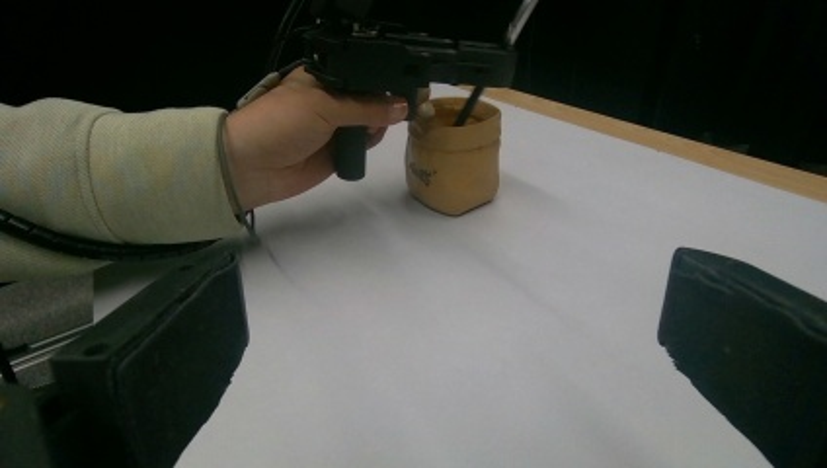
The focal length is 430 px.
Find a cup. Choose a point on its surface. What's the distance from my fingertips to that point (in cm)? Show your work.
Where the fingertips would meet: pixel (446, 258), depth ≈ 11.2 cm
Cup: pixel (451, 153), depth ≈ 32.2 cm
Ahead = object depth - fingertip depth = 32.2 - 11.2 = 21.0 cm
Right of the fingertips ≈ 2.1 cm
Down from the fingertips ≈ -6.8 cm
Total distance = √(ahead² + right² + down²) = √(21.0² + 2.1² + (-6.8)²) = 22.2 cm
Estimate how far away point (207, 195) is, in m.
0.280
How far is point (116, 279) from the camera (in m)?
0.310
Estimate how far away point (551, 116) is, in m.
0.582
